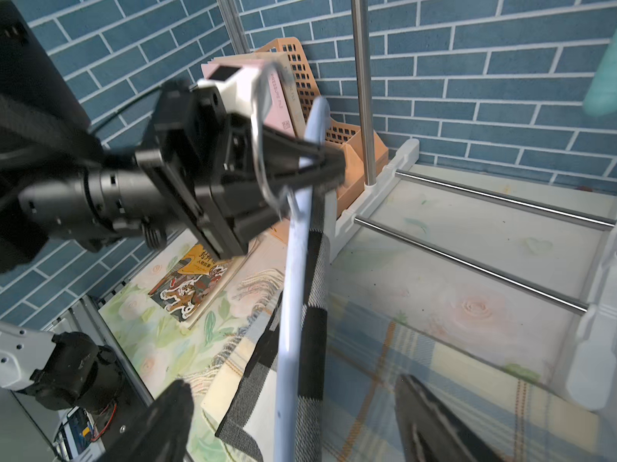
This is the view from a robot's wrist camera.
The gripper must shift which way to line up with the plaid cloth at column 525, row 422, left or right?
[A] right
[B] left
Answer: A
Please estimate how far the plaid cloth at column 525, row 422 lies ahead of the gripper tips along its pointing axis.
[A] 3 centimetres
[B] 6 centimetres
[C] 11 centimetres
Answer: C
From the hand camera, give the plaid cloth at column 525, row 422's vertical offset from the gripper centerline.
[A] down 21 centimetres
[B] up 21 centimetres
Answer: A
